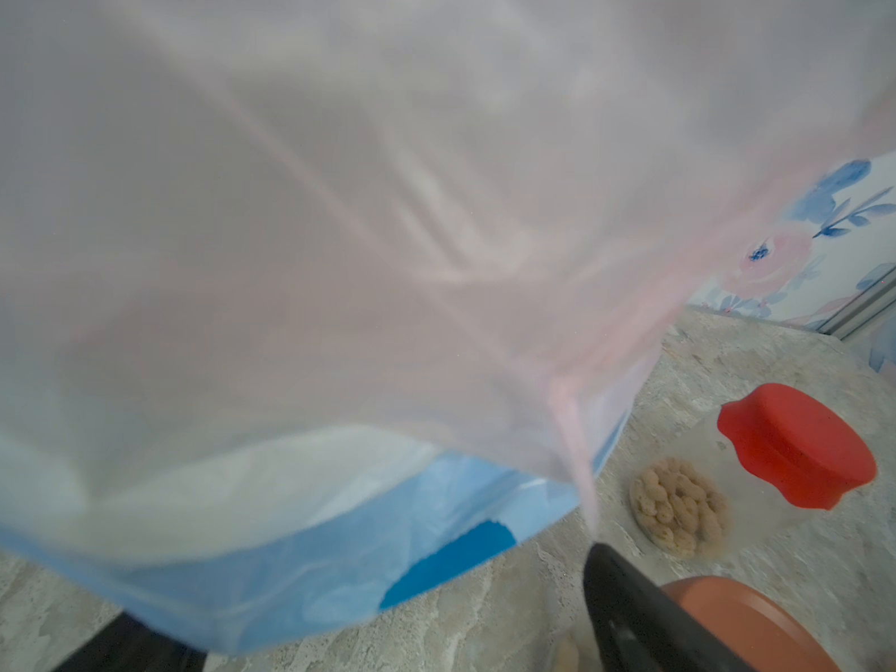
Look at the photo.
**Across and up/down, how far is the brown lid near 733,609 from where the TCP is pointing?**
Right by 138 mm / down by 76 mm

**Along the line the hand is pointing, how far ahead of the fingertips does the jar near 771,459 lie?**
108 mm

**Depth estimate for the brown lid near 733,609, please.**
158 mm

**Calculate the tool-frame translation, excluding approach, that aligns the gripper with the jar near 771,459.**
Right by 216 mm / down by 69 mm

